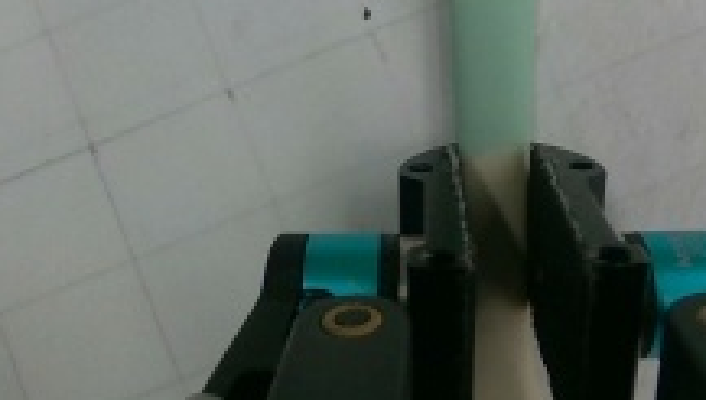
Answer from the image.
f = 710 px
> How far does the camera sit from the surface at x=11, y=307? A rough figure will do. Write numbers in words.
One hundred eighteen millimetres
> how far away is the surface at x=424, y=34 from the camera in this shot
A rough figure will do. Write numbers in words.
One hundred eleven millimetres
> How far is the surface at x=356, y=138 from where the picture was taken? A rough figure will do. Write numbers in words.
One hundred twelve millimetres
